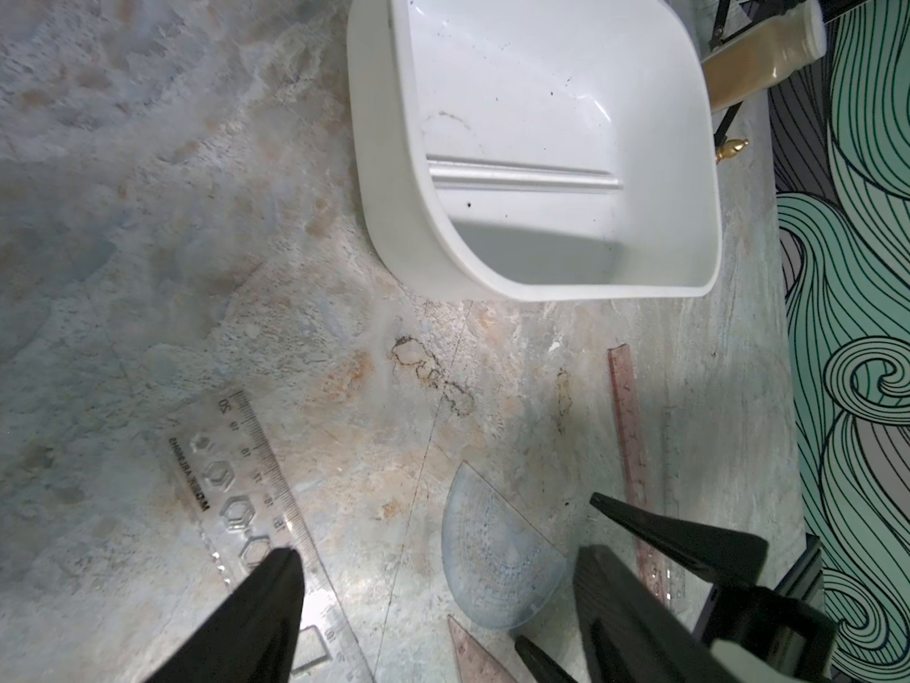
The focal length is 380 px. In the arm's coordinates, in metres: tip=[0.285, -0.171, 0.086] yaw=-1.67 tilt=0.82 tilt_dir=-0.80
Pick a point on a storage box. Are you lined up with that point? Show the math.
Storage box: pixel (403, 206)
Going straight down, the gripper lands at: (330, 498)
Offset right in the picture ≈ 0.005 m
Offset up in the picture ≈ 0.100 m
Picture right, in the arm's axes = (cos(yaw), sin(yaw)) = (cos(-1.67), sin(-1.67)) = (-0.099, -0.995)
Picture up, in the arm's axes = (-sin(yaw), cos(yaw)) = (0.995, -0.099)
Move = offset right × picture right + offset up × picture up = 0.005 × (-0.099, -0.995) + 0.100 × (0.995, -0.099) = (0.099, -0.015) m
New position = tip + move = (0.285, -0.171) + (0.099, -0.015) = (0.384, -0.186) m
Length of the move = √(0.099² + (-0.015)²) = 0.100 m
Lined up (within 0.02 m)? 0.100 ≥ 0.02, so no
